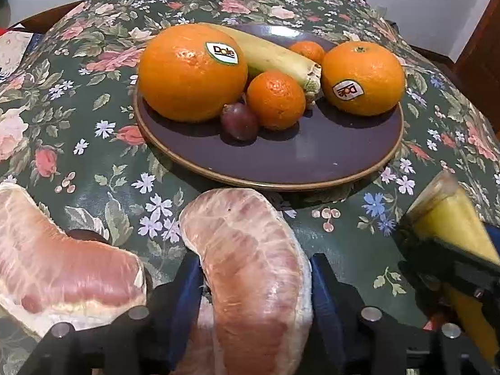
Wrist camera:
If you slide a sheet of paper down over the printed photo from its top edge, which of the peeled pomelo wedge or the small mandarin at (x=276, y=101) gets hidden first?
the small mandarin

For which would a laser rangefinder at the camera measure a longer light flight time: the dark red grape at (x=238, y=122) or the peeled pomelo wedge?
the dark red grape

